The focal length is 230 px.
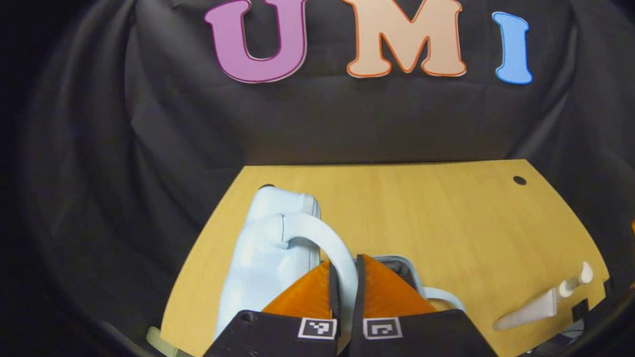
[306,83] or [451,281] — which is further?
[306,83]

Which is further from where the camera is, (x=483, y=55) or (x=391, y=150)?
(x=391, y=150)

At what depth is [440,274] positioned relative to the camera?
358 mm

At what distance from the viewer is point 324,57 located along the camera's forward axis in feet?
1.550

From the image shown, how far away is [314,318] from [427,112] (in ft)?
2.067

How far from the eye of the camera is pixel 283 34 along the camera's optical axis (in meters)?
0.425

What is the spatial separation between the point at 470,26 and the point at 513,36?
0.168m

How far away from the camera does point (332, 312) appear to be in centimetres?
7.8

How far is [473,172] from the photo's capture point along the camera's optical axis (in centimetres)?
59.7

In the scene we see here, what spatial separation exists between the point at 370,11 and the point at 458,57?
0.272 meters

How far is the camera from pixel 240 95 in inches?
22.39

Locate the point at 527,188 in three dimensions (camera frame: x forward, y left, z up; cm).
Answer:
(48.1, -67.3, -4.9)

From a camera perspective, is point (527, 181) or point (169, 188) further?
point (169, 188)

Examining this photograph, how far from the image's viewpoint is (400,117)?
571 millimetres

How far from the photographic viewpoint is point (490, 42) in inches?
14.07

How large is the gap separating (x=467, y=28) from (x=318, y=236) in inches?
25.80

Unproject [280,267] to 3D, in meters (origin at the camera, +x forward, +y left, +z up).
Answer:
(0.151, 0.029, -0.074)

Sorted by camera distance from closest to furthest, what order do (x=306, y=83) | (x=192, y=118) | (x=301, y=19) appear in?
1. (x=301, y=19)
2. (x=306, y=83)
3. (x=192, y=118)

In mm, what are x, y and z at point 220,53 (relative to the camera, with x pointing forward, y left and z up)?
(472, 280, 374)

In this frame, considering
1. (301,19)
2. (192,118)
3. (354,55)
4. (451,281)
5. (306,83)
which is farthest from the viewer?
(192,118)

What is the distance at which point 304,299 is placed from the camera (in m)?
0.089

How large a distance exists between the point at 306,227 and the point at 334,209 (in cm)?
42.7

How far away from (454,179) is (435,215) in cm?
19.1
